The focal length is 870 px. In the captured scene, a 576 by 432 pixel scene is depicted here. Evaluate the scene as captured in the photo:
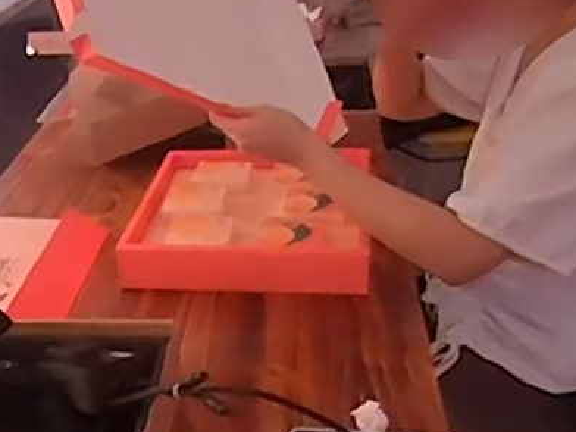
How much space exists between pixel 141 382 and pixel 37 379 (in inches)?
3.91

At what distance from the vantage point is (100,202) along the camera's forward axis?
139.5 centimetres

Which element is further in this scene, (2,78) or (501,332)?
(2,78)

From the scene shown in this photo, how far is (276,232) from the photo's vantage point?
3.863 feet

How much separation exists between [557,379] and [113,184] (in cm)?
75.9

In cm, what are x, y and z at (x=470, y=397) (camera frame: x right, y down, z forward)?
(28.8, 29.5, 145.0)

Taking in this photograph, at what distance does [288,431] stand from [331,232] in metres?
0.393

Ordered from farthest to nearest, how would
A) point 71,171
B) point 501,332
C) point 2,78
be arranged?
point 2,78, point 71,171, point 501,332

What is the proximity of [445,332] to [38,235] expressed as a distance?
0.629m

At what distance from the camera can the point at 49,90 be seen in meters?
2.327

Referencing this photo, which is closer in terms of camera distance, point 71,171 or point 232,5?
point 232,5

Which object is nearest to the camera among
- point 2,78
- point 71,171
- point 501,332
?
point 501,332

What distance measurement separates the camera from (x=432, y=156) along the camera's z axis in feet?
6.014

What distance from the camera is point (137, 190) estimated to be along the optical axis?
4.796 ft

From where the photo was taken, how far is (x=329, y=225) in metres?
1.205

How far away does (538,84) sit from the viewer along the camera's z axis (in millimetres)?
1171

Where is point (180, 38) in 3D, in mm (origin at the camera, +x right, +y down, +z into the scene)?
(-177, -281, 1405)

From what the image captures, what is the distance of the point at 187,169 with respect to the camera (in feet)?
4.623

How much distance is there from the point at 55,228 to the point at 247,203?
0.291m

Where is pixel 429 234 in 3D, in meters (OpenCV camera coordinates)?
(0.161, 0.024, 1.065)

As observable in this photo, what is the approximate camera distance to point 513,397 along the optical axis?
4.713 ft

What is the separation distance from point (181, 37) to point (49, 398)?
77.9cm
